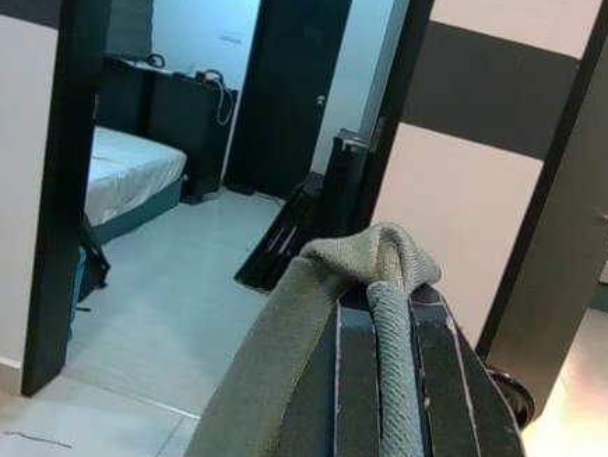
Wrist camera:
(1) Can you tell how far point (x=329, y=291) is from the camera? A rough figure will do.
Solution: Approx. 4 in
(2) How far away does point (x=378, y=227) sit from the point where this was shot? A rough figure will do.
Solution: Approx. 4 in
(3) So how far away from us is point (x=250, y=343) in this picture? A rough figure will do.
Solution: Approx. 4 in
